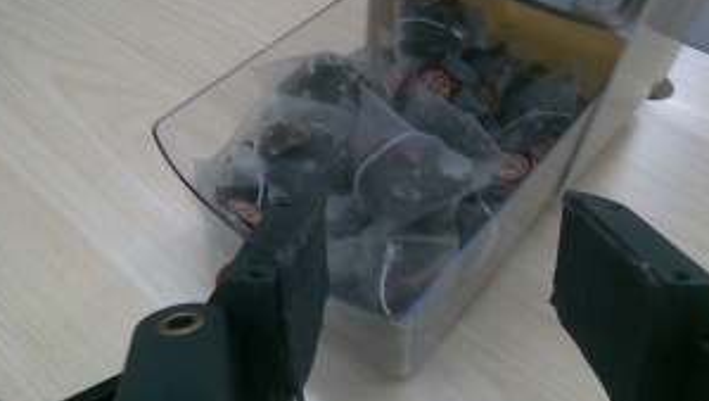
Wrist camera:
the surface at (551,328) → the tea-bag drawer at (392,193) length = 9.6 cm
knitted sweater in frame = nope
larger camera distance the surface at (3,5) or the surface at (219,117) = the surface at (3,5)
Euclidean distance the surface at (110,55) to the surface at (304,51) = 17.0 cm
